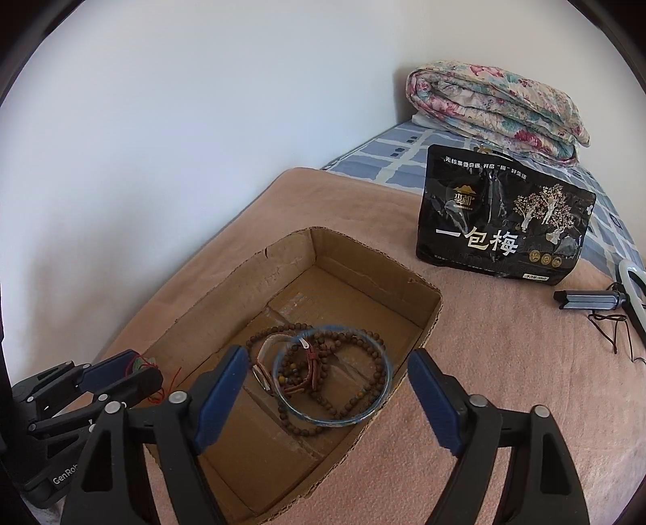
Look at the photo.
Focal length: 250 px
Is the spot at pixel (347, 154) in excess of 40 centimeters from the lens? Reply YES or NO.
YES.
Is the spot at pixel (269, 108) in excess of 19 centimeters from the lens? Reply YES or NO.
YES.
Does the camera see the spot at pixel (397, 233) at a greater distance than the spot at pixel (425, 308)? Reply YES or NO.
YES.
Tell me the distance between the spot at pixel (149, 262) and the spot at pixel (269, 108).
~34.3 centimeters.
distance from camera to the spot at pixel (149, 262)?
~30.9 centimeters.
